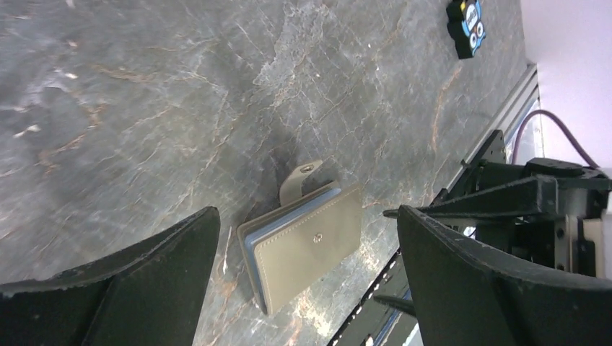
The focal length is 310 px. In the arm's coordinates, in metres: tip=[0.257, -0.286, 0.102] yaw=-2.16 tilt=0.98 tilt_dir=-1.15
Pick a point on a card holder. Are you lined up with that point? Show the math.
Card holder: at (298, 241)
Going straight down, the gripper lands at: (228, 190)
Offset right in the picture ~ 0.037 m
Offset up in the picture ~ -0.036 m
Picture right, in the arm's axes = (cos(yaw), sin(yaw)) = (cos(-2.16), sin(-2.16)) = (-0.556, -0.831)
Picture up, in the arm's axes = (-sin(yaw), cos(yaw)) = (0.831, -0.556)
Move = offset right * picture right + offset up * picture up = 0.037 * (-0.556, -0.831) + (-0.036) * (0.831, -0.556) = (-0.050, -0.011) m
New position = tip + move = (0.257, -0.286) + (-0.050, -0.011) = (0.207, -0.297) m
Length of the move = sqrt((-0.050)**2 + (-0.011)**2) = 0.051 m
Lined up (within 0.02 m)? 0.051 >= 0.02, so no
